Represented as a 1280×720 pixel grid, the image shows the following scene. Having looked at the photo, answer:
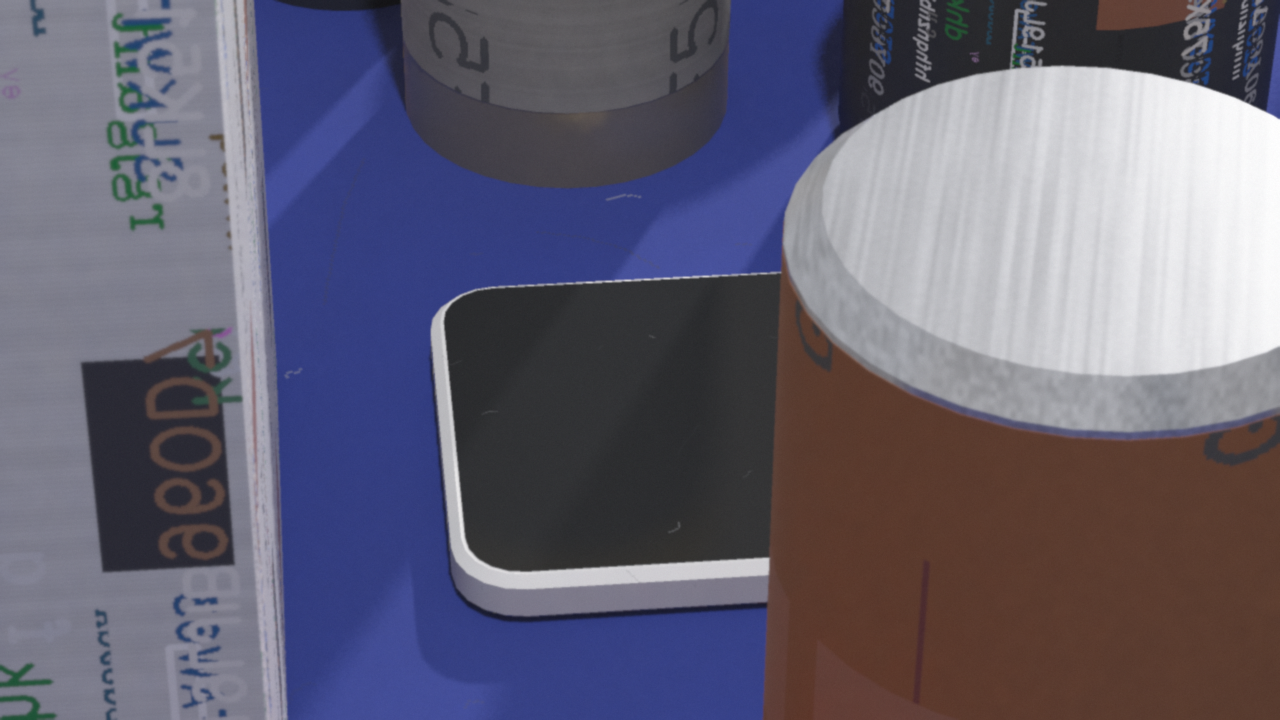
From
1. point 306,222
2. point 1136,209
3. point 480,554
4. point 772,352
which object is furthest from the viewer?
point 306,222

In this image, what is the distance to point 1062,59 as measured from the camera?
1.850 ft

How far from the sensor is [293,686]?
506 millimetres

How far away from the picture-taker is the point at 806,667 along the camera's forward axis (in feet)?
1.330

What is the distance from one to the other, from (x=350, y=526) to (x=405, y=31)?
111 millimetres

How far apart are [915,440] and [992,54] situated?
0.671 feet

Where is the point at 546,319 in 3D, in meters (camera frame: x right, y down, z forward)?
(-0.015, -0.006, 0.562)

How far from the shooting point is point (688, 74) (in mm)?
603

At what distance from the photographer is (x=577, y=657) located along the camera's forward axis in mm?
512

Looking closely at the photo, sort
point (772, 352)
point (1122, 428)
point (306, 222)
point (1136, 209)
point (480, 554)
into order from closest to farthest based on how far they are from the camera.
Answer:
1. point (1122, 428)
2. point (1136, 209)
3. point (480, 554)
4. point (772, 352)
5. point (306, 222)

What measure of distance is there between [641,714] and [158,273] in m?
0.180

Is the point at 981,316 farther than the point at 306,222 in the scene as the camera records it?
No

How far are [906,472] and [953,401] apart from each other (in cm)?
1.2

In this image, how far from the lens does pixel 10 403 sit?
0.345 m

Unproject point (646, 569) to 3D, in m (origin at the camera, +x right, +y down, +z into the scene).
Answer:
(0.001, 0.030, 0.515)

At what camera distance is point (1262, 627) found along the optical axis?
386 mm

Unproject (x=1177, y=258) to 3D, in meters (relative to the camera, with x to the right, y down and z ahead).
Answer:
(0.056, -0.011, 0.380)

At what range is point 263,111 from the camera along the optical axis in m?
0.624

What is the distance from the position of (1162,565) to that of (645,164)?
0.245 meters

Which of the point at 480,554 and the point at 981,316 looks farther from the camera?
the point at 480,554

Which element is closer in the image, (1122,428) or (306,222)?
(1122,428)

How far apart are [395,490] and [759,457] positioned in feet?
0.180

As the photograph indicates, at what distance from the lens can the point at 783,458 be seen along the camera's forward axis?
0.398 metres
